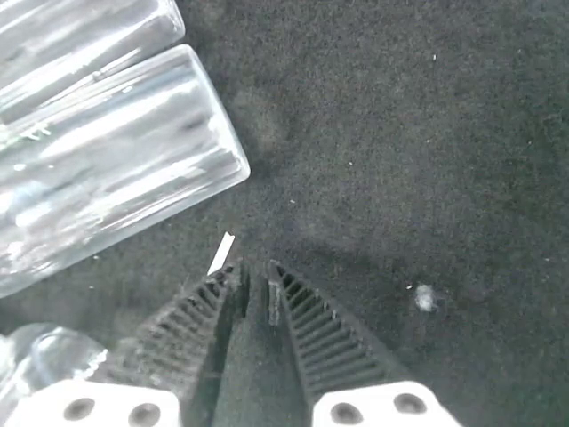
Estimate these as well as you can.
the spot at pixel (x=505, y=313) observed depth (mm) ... 139
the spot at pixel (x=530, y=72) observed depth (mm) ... 143
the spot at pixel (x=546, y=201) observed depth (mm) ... 141
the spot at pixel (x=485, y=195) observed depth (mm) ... 141
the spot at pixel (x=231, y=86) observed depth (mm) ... 143
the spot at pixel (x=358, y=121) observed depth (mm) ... 142
